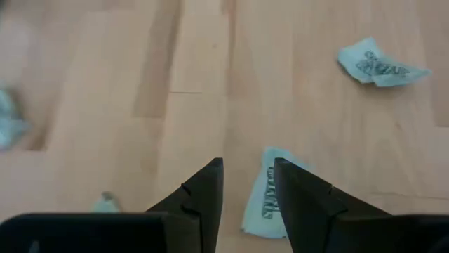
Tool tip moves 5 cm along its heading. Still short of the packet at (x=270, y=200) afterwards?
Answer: No.
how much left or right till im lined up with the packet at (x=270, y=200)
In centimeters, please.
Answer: right by 1.7
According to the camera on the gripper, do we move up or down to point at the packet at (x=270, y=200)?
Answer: down
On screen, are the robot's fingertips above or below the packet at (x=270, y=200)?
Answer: Above.
